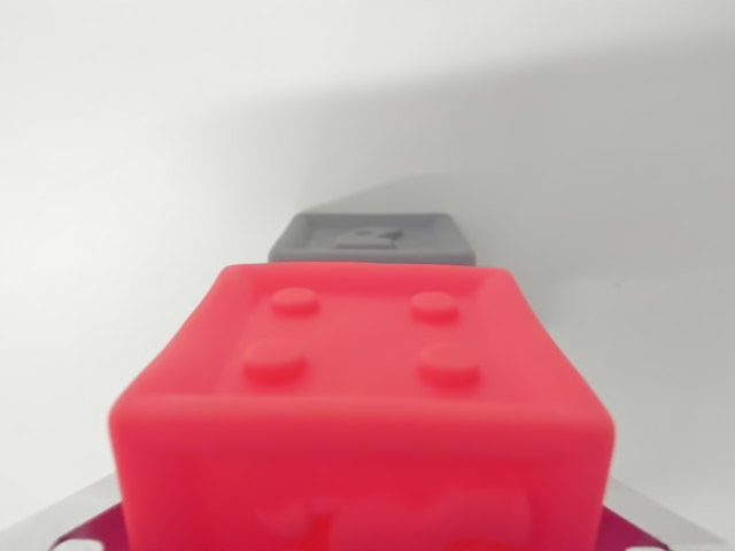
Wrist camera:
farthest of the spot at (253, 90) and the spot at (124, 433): The spot at (253, 90).
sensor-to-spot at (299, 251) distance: 15.4 cm.
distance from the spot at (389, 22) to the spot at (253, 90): 4.9 cm.
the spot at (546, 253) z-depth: 20.9 cm.
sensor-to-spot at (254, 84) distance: 19.2 cm.
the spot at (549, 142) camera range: 19.7 cm.
